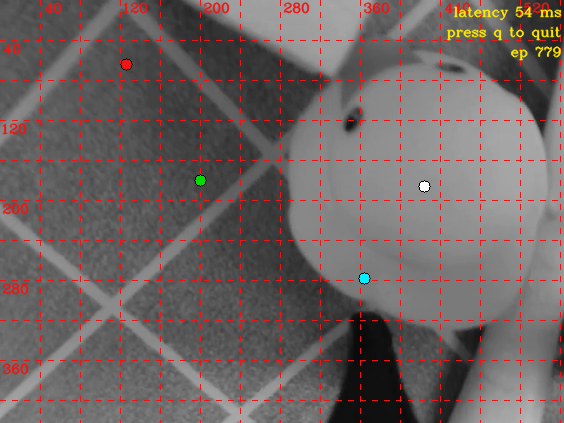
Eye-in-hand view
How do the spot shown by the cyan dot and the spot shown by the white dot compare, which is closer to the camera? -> The spot shown by the white dot is in front.
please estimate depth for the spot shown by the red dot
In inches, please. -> I'd estimate 4.1 inches.
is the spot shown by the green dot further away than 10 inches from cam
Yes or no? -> no
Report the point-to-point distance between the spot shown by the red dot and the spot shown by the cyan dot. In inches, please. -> That's roughly 2.4 inches.
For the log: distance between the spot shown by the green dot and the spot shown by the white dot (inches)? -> The distance is about 2.1 inches.
